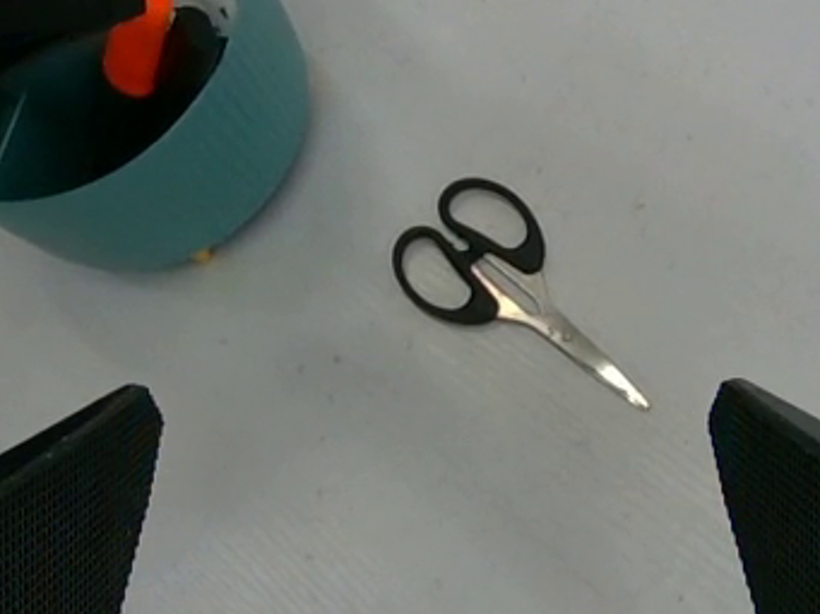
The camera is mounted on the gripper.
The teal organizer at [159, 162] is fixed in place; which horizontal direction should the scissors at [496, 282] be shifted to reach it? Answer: left
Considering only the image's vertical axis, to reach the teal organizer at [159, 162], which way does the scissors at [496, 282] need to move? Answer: up
